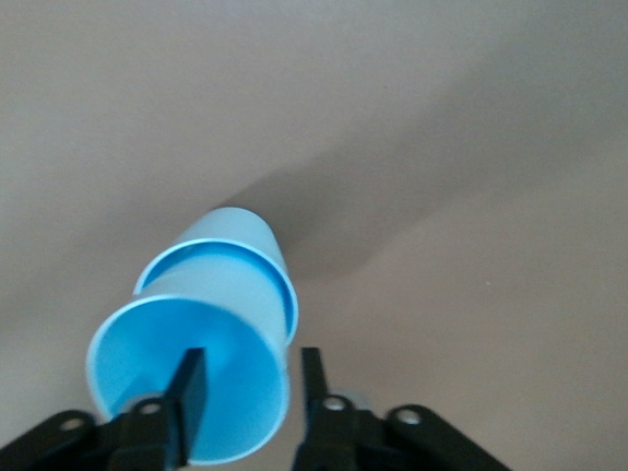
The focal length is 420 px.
Do I correct left or right to get aligned with the bright cup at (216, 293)? Answer: left
In the end effector frame, what up/down move lines me up with the bright cup? (in m) Leave out the unit. Count down as positive. Answer: -0.03
